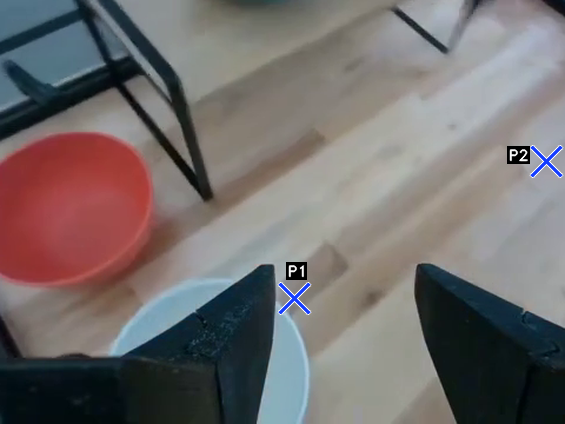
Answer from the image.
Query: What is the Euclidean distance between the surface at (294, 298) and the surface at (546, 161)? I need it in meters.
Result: approximately 0.370 m
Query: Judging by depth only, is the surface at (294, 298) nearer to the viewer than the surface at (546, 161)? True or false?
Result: true
